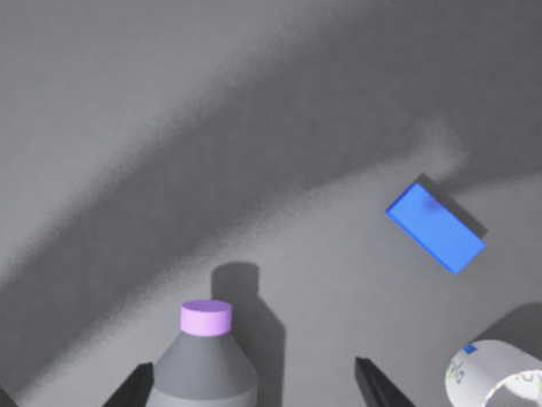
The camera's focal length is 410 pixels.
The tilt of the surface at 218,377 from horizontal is 46°.
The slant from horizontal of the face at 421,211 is 0°.
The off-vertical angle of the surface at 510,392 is 90°.
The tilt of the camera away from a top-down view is 4°.
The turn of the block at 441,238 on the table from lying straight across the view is 43°.
